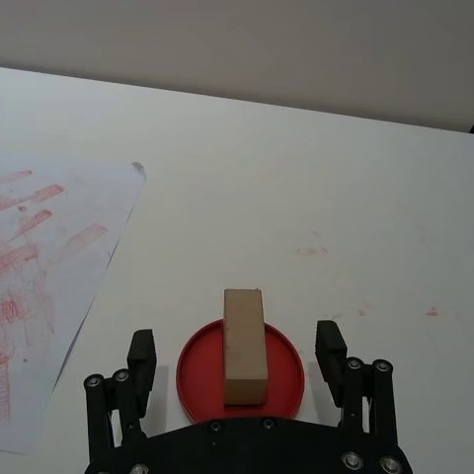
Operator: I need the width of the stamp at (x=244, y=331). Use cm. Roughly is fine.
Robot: Close to 2 centimetres.
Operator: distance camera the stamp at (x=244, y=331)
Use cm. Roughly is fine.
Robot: 18 centimetres.
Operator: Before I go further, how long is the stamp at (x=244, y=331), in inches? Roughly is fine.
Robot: Estimated 2 inches.
